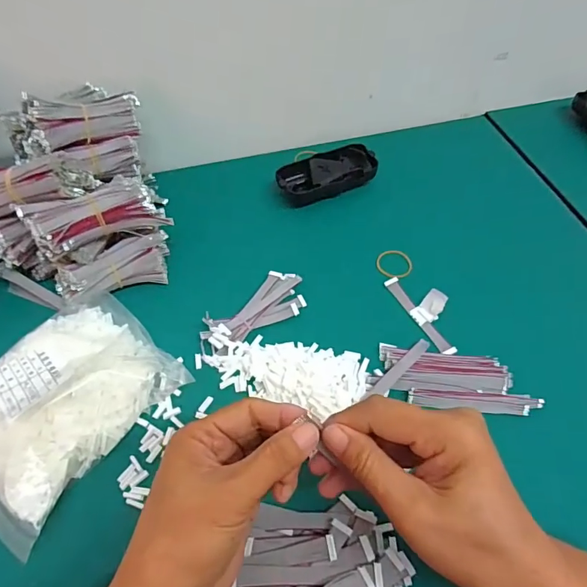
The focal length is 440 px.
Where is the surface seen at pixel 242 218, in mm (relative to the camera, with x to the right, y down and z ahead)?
(-60, -88, 512)

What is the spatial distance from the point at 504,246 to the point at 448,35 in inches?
10.30

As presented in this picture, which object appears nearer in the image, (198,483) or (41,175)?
(198,483)

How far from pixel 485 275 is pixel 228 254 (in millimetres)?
331

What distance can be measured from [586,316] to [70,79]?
60.8 centimetres

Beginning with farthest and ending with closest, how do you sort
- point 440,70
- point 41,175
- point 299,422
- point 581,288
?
point 440,70 → point 581,288 → point 41,175 → point 299,422

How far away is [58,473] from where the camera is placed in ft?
0.960

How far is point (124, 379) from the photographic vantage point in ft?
1.123

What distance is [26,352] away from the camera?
1.122ft

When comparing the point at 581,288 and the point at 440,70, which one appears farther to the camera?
the point at 440,70

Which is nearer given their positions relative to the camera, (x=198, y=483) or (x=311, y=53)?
(x=198, y=483)

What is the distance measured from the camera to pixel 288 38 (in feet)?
1.595

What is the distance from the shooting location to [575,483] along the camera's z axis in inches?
18.13

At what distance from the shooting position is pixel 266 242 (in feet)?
1.716

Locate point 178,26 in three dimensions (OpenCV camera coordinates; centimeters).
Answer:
(-11.8, -27.5, 44.8)

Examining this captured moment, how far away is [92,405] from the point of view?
32.7cm

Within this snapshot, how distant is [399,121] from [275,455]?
485mm

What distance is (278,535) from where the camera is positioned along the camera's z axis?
0.280 metres

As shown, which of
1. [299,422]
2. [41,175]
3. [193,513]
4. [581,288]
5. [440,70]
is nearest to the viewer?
[193,513]

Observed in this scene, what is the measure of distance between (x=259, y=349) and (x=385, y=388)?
0.350 ft

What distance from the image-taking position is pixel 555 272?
19.30 inches

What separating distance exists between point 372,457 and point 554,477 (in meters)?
0.376

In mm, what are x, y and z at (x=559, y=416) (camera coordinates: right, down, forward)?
(290, 134, 478)
